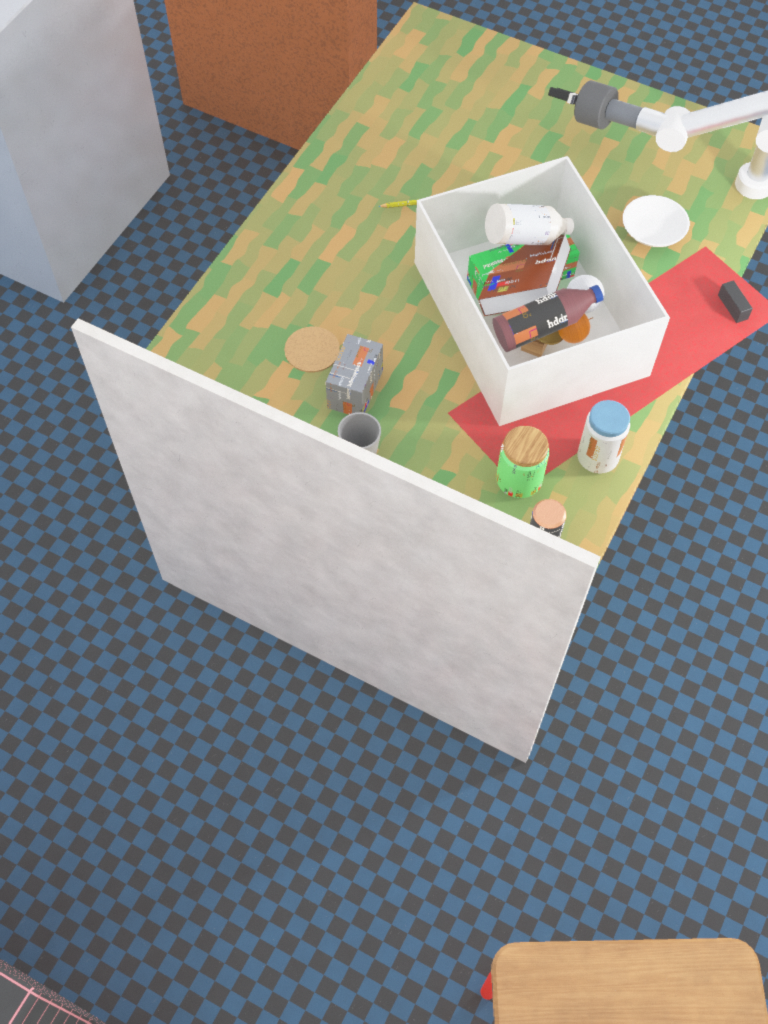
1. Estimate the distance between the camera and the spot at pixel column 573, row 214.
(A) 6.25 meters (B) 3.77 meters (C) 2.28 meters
C
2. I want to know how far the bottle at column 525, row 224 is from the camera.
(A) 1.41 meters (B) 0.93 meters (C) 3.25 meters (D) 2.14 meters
D
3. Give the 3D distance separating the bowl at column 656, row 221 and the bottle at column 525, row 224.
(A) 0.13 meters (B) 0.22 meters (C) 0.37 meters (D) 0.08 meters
C
